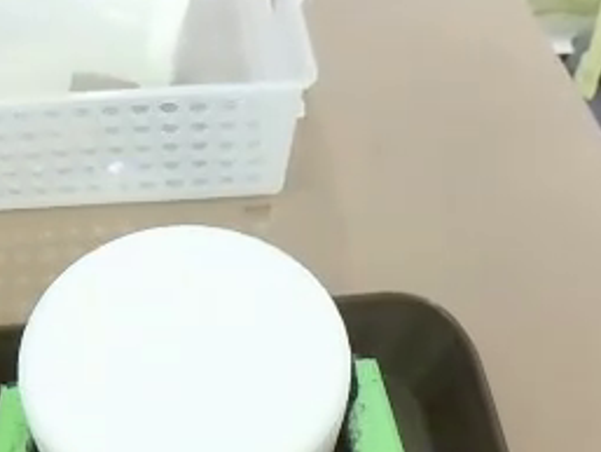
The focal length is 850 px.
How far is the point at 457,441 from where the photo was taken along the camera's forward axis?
0.298m

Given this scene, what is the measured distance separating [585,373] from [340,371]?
24.6 cm

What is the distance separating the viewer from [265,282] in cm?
13.1

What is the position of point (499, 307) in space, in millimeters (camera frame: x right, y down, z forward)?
(85, 35, 357)

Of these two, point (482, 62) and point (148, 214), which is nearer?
point (148, 214)

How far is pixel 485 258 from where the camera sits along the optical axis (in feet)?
1.227

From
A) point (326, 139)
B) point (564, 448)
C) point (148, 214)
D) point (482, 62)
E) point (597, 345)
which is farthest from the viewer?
point (482, 62)

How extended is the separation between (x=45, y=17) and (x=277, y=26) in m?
0.109

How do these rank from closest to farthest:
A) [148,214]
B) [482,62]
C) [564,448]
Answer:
[564,448] < [148,214] < [482,62]

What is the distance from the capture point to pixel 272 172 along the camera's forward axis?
14.68 inches

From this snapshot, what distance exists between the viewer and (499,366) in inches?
13.32

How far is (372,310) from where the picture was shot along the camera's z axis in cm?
31.4

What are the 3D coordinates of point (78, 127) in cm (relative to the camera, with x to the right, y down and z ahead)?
(-8.8, -4.0, 33.1)

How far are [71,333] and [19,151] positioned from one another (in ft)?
0.780

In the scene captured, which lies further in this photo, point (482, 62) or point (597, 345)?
point (482, 62)

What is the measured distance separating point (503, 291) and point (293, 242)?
9.4cm

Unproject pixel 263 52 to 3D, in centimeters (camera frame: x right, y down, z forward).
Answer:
(-1.8, -8.8, 42.5)

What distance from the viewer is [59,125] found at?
12.97 inches

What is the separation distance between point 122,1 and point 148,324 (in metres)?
0.301

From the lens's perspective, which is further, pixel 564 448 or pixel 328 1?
pixel 328 1

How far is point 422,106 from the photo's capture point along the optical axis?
17.21 inches

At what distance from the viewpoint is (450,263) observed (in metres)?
0.371

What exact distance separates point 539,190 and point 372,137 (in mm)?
86
